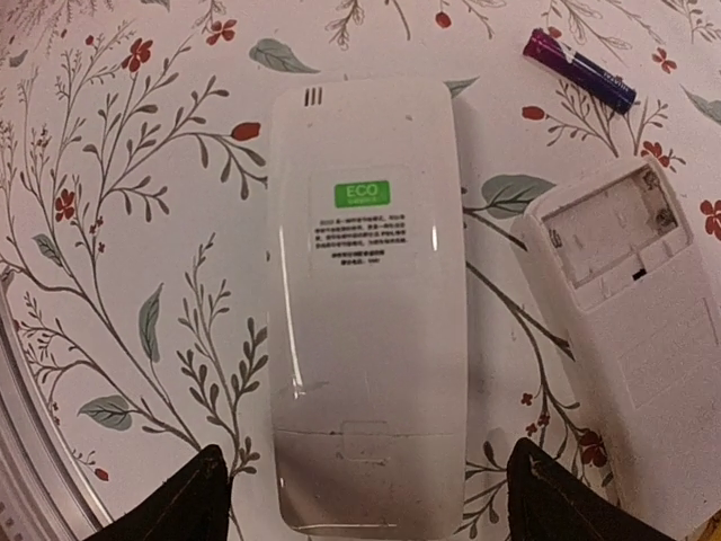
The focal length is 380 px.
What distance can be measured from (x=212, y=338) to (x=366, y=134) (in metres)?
0.082

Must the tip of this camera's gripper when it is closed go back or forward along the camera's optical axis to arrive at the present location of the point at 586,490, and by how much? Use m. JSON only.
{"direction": "back", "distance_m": 0.031}

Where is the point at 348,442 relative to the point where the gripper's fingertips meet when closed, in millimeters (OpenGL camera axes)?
(-5, 6, -3)

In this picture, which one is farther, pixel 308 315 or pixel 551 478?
pixel 308 315

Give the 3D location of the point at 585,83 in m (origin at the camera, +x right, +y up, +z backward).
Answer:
(0.079, 0.065, -0.109)

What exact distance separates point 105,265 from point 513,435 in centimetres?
16.1

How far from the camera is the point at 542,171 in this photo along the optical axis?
0.113 meters

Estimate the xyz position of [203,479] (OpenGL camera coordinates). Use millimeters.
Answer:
(-38, -51, -78)

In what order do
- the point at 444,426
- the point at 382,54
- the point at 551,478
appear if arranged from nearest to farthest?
the point at 551,478
the point at 444,426
the point at 382,54

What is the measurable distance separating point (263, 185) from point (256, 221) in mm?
12

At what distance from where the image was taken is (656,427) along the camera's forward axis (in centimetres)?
8.4

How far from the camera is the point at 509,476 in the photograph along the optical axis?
9.3 centimetres

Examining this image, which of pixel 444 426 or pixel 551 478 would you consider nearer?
pixel 551 478

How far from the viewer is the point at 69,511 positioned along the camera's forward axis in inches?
4.92

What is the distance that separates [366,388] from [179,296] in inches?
2.91

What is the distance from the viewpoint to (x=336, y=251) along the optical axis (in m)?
0.101

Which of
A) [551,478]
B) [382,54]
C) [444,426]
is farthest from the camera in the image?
[382,54]

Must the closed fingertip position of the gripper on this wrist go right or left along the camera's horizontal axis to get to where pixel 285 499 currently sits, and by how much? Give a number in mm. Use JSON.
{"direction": "left", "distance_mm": 24}

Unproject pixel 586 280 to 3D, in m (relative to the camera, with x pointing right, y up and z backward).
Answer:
(0.069, -0.004, -0.104)

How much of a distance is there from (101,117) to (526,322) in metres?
0.191

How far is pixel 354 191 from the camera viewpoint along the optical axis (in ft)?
0.335

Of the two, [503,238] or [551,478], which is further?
[503,238]

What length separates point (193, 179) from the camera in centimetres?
12.8

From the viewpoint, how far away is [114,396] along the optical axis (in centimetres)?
12.5

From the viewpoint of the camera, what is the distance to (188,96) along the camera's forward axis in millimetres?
132

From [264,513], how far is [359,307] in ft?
0.279

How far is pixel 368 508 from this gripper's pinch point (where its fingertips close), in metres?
0.016
